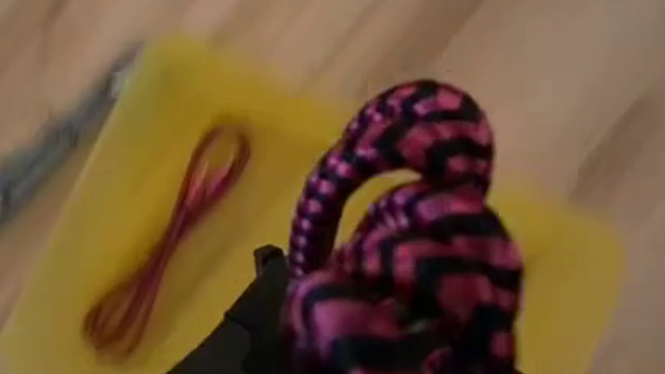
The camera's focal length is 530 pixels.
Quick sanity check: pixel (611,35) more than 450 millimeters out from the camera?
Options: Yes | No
No
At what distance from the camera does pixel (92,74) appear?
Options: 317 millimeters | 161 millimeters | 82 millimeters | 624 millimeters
317 millimeters
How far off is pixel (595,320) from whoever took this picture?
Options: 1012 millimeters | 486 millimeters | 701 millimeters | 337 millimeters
337 millimeters
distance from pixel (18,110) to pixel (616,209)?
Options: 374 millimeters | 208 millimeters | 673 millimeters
374 millimeters
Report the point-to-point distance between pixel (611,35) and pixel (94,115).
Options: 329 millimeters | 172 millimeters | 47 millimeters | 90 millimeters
329 millimeters
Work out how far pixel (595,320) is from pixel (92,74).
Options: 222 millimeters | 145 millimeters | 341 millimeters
341 millimeters
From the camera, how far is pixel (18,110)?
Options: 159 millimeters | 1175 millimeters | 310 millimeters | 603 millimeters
310 millimeters
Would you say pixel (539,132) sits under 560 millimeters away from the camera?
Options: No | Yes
Yes
